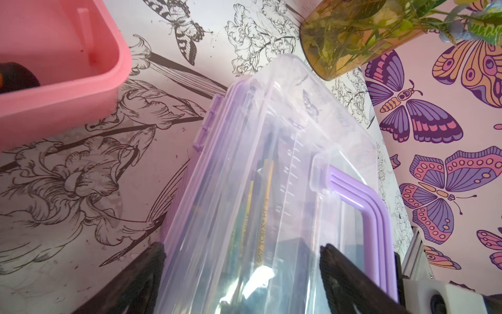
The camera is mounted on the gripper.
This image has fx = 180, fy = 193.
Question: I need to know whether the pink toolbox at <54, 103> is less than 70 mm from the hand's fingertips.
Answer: No

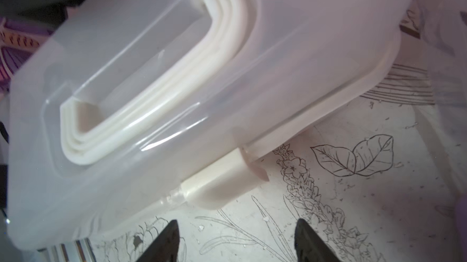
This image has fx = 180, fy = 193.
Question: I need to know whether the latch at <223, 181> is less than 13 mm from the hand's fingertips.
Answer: No

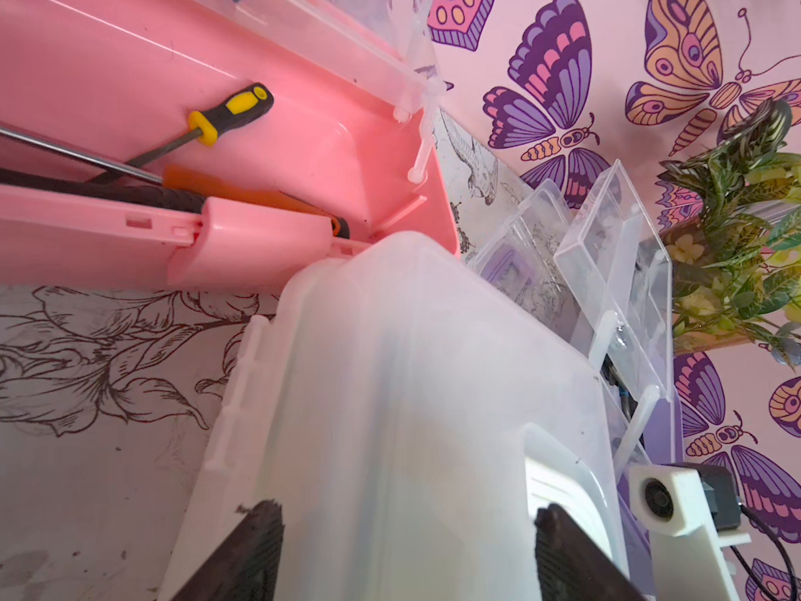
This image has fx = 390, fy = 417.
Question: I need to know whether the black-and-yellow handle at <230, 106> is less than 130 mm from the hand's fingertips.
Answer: No

